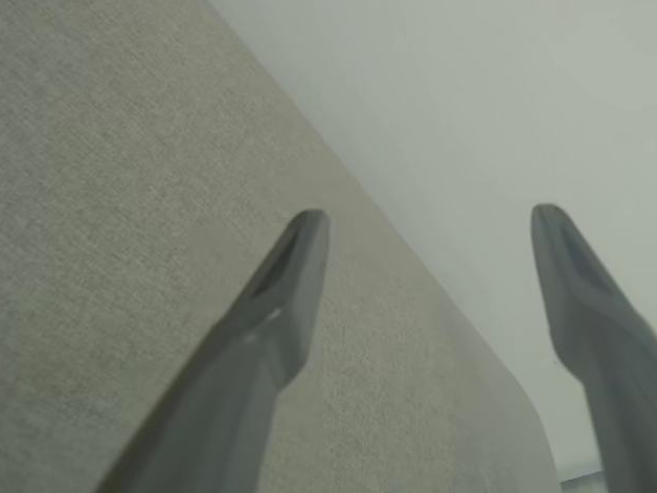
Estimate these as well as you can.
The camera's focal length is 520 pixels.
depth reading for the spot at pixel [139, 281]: 23.8cm
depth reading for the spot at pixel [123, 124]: 26.2cm
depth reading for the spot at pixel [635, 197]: 66.3cm
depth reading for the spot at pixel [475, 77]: 57.1cm
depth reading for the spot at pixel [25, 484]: 18.2cm
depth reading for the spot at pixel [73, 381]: 20.2cm
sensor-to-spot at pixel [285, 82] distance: 60.3cm
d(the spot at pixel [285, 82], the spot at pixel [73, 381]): 46.6cm
